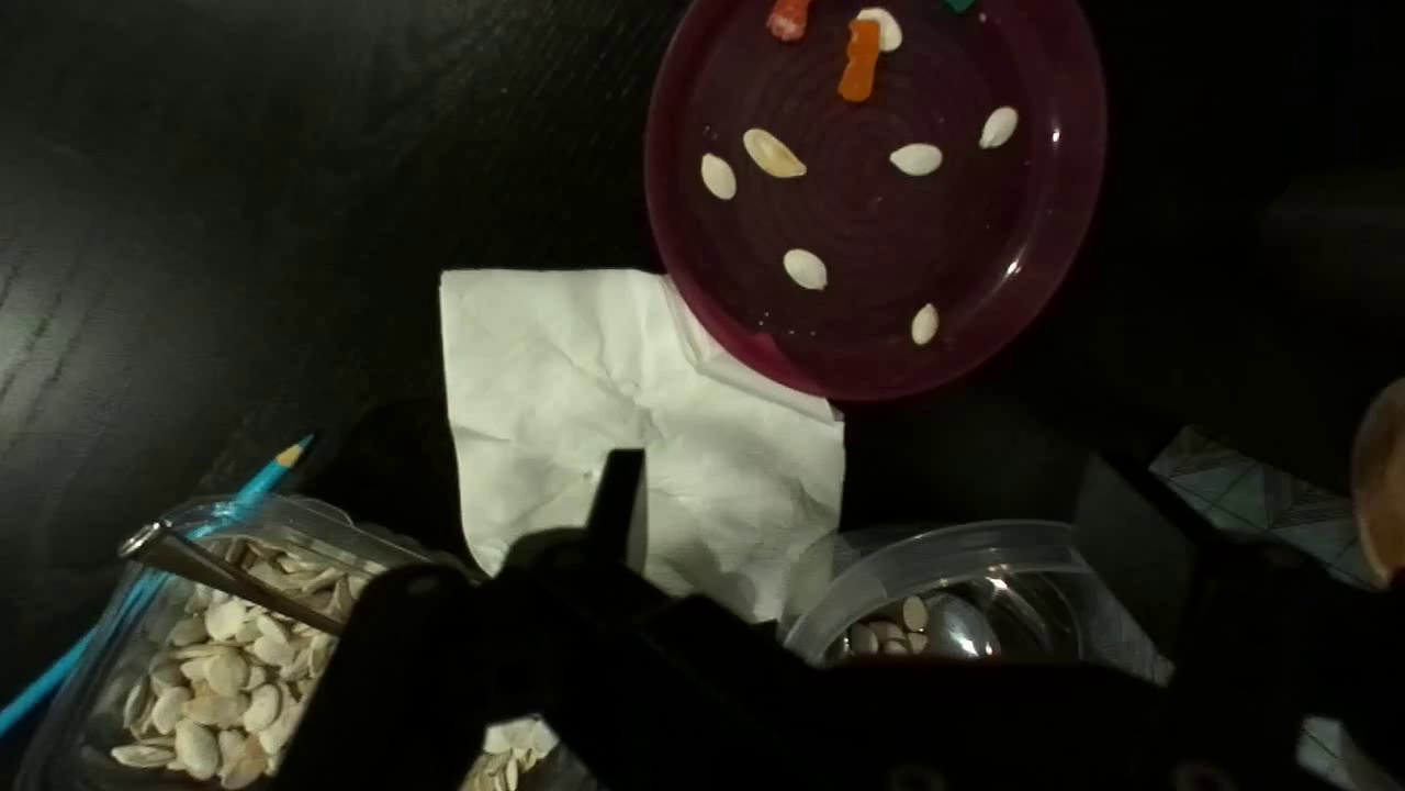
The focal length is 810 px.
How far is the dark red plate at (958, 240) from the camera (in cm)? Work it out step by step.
Physical size ≈ 13.2 cm
Edges: (875, 79), (875, 399)
Size in the image = 399 − 79 = 320 px
Distance from the camera = focal length × physical size / size in the image = 810 × 13.2 / 320 = 33.4 cm
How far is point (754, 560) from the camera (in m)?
0.37
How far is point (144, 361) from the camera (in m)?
0.30
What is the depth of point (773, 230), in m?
0.33
